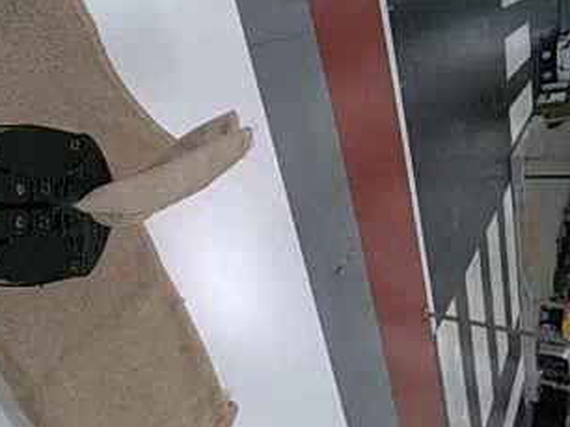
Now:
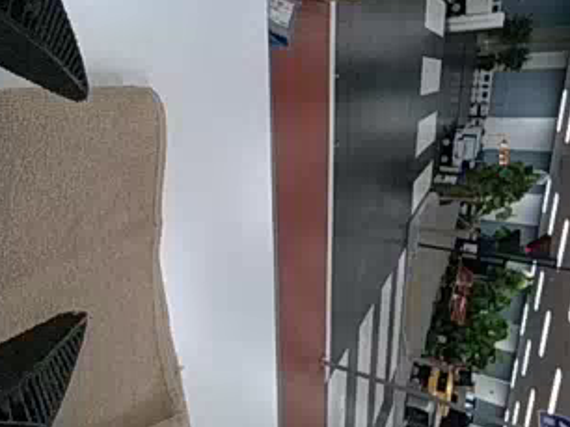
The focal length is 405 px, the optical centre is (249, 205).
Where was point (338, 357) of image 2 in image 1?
[443, 307]
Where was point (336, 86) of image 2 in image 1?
[390, 19]
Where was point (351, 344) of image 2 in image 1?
[457, 291]
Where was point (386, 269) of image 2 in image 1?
[488, 209]
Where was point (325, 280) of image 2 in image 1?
[414, 229]
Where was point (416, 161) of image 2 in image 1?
[508, 84]
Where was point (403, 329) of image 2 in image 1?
[521, 272]
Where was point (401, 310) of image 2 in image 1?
[515, 252]
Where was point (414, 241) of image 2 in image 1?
[519, 174]
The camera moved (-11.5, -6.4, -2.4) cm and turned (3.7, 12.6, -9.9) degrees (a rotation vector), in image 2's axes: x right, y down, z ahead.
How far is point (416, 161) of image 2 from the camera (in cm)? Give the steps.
Same point in image 1: (508, 84)
Lens distortion: small
Without the rotation = (508, 84) rotated by (-3.7, -12.6, 9.9) degrees = (407, 157)
Parallax in x = 407 - 416 = -9 px, too small to triangulate
Depth by eye ≈ 613.8 cm
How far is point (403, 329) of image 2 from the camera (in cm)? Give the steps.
Same point in image 1: (521, 272)
Lens distortion: small
Without the rotation = (521, 272) rotated by (-3.7, -12.6, 9.9) degrees = (395, 325)
Parallax in x = 395 - 403 = -8 px, too small to triangulate
Depth by eye ≈ 654.7 cm
